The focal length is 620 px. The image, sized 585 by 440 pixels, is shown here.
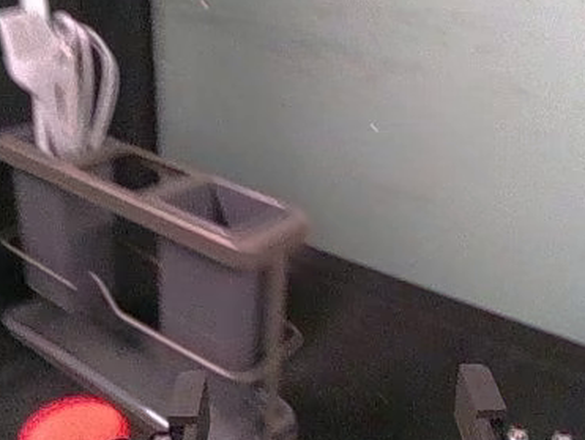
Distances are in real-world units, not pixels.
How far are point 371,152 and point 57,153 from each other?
576 millimetres

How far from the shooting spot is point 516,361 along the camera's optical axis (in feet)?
1.66

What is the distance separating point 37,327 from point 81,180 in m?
0.17

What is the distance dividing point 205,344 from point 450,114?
0.57 metres

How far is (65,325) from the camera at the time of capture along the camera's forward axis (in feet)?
1.60

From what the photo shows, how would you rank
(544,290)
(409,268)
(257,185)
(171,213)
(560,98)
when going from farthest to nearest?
(257,185) → (409,268) → (544,290) → (560,98) → (171,213)

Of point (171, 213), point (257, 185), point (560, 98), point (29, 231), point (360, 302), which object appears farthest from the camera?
point (257, 185)

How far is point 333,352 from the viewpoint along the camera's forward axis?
50.5 cm

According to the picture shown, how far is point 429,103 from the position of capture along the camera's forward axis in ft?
2.75

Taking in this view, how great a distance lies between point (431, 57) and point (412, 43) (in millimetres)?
32

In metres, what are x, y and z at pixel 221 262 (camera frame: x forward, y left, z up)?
(0.319, 0.036, -0.021)

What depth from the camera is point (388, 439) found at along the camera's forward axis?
1.414 ft

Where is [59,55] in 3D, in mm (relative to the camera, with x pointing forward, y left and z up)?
(397, 153, 108)

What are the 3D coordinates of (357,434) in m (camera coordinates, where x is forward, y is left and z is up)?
(0.433, -0.044, -0.143)

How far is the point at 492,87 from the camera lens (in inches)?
30.86

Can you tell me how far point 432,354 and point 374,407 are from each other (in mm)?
81

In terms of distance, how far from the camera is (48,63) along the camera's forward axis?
395 mm

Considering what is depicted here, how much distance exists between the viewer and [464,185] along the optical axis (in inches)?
33.85

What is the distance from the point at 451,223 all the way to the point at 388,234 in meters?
0.11

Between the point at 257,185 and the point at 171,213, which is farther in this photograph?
the point at 257,185

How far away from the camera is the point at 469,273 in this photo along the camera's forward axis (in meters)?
0.91

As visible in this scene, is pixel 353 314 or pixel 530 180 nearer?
pixel 353 314
